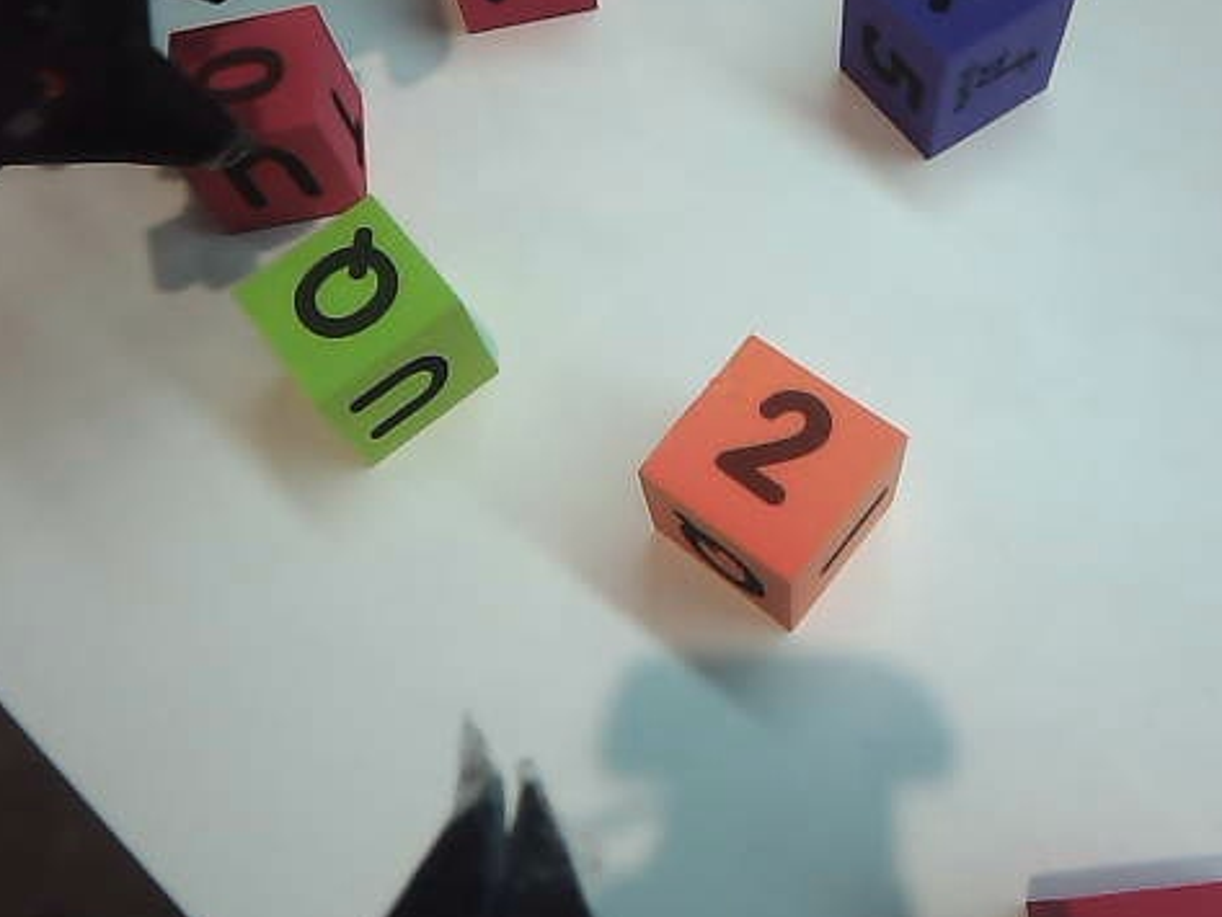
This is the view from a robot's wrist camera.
gripper opening for the lime-green block located at (352, 306) (millimetres):
49
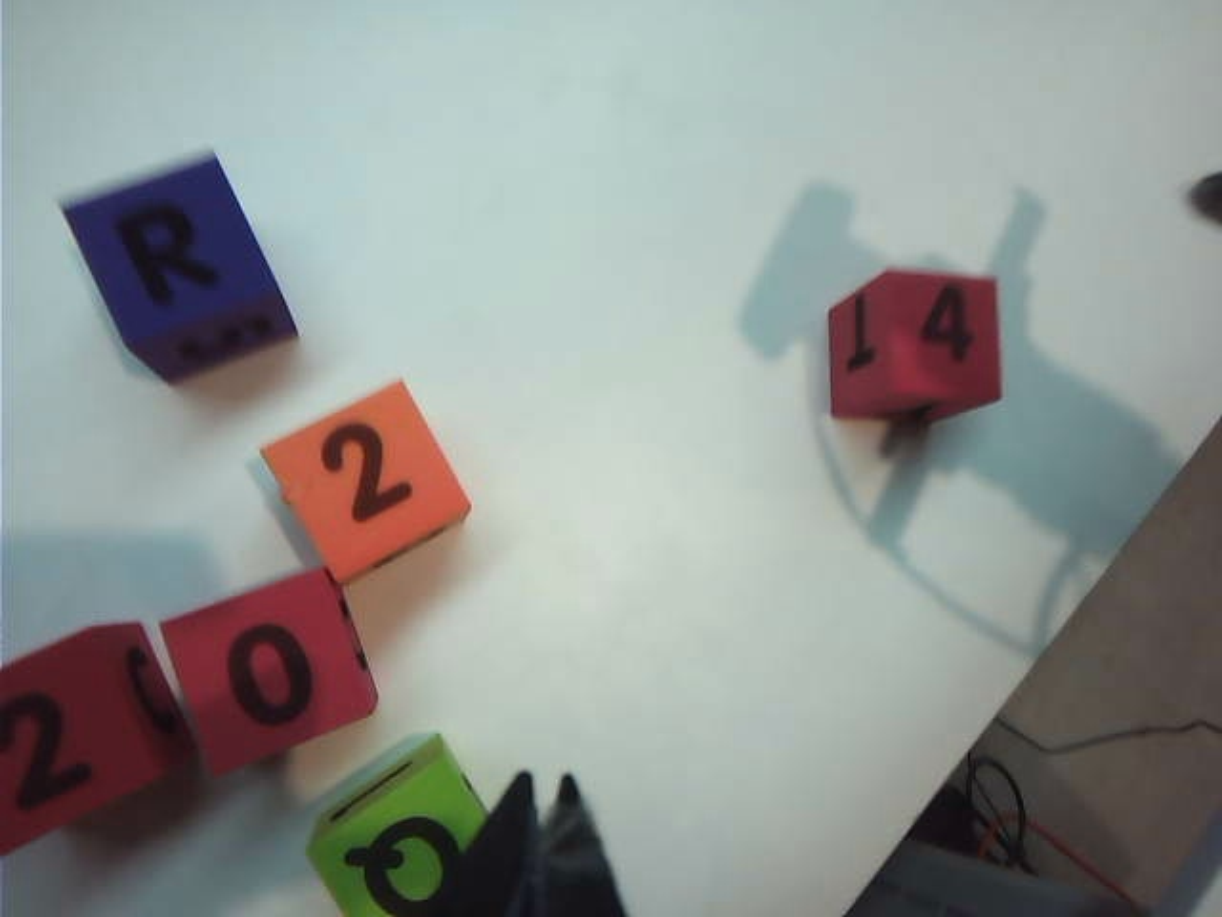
gripper opening for the orange block located at (367, 478) (millimetres):
49
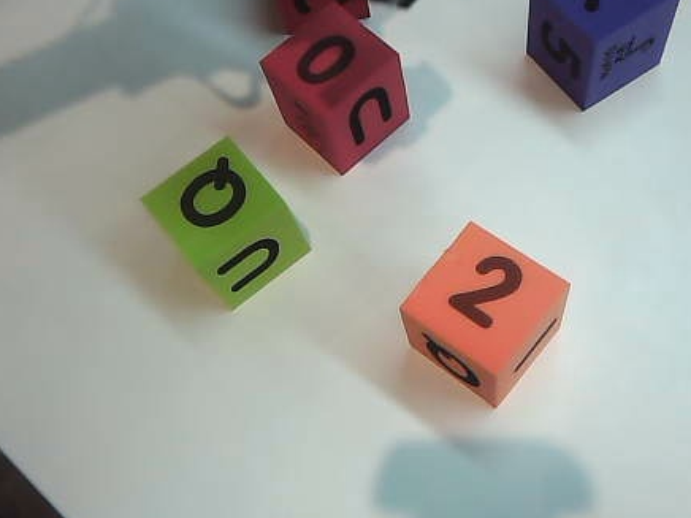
gripper opening for the red cube located at (333, 75) (millimetres):
68
